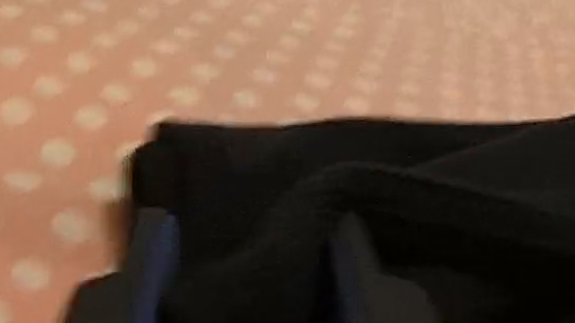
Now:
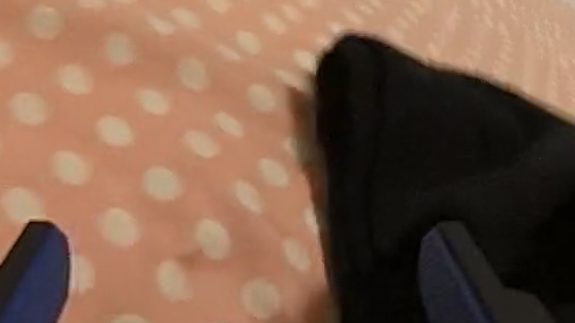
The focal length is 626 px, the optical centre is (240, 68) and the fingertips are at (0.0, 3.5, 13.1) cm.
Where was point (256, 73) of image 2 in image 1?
[65, 193]
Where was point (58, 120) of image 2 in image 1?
out of view
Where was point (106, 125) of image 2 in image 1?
out of view
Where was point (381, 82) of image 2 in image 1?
[182, 183]
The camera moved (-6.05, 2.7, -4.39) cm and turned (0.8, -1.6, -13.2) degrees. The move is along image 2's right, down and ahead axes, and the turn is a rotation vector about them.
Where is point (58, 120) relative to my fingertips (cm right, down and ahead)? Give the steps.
Match in image 1: out of view, so can't triangulate
Depth by eye ≈ 16.5 cm
Right of the camera ≈ -5.0 cm
Down from the camera ≈ 1.4 cm
From the fingertips = (right, down, depth) - fingertips = (-5.0, 1.4, 16.5) - (0.0, 3.5, 13.1) = (-5.0, -2.1, 3.4) cm
Between the fingers? no
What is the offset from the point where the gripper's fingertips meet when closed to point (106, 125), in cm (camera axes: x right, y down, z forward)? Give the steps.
Match in image 1: out of view, so can't triangulate
Depth by eye ≈ 17.3 cm
Right of the camera = (x - centre x) · depth / focal length = (106 - 240) · 17.3 / 626 = -3.7 cm
Down from the camera = (y - centre y) · depth / focal length = (125 - 68) · 17.3 / 626 = 1.6 cm
From the fingertips = (right, down, depth) - fingertips = (-3.7, 1.6, 17.3) - (0.0, 3.5, 13.1) = (-3.7, -1.9, 4.2) cm
Between the fingers? no
